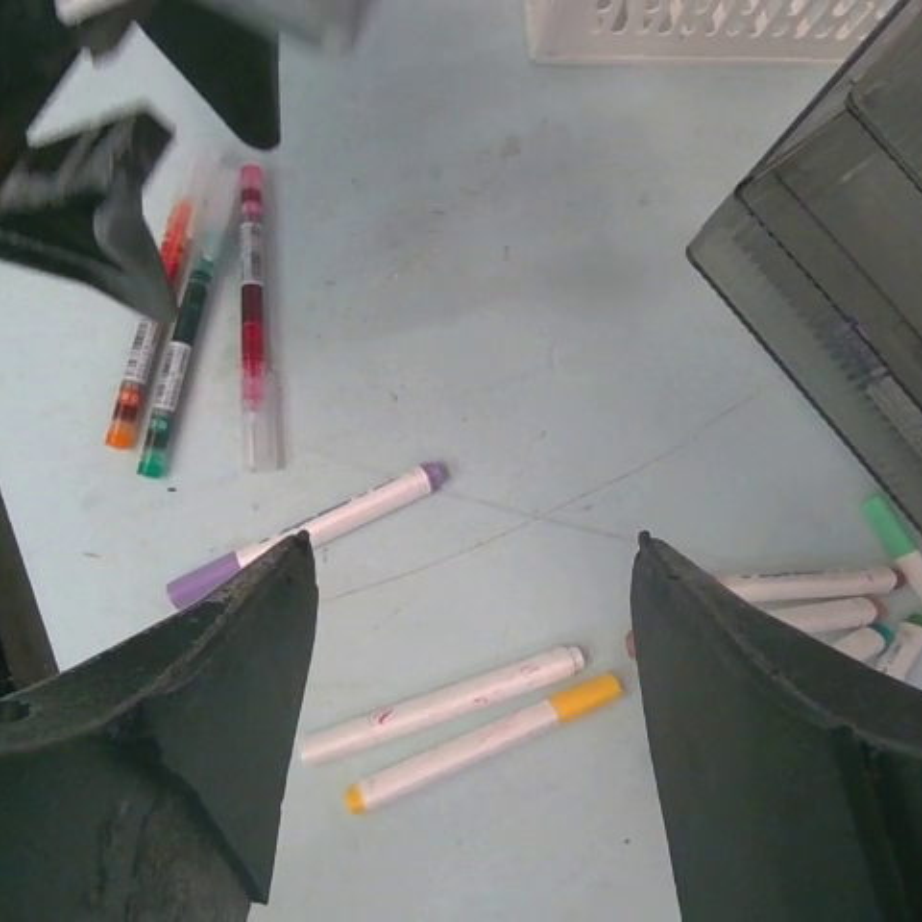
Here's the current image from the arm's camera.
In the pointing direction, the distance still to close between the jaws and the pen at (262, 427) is 15.4 centimetres.
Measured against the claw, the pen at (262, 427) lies left.
